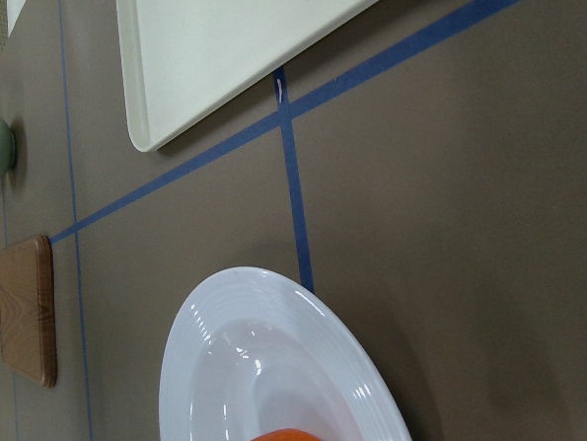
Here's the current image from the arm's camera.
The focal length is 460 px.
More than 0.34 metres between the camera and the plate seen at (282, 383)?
no
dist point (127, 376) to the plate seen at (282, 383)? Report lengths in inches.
It comes to 10.2 inches.
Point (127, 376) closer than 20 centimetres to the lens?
no
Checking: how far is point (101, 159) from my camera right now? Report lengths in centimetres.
Roughly 50.4 centimetres from the viewpoint.
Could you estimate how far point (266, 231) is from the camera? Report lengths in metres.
0.294 metres from the camera.
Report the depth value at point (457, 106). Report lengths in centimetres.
It's about 19.7 centimetres away.
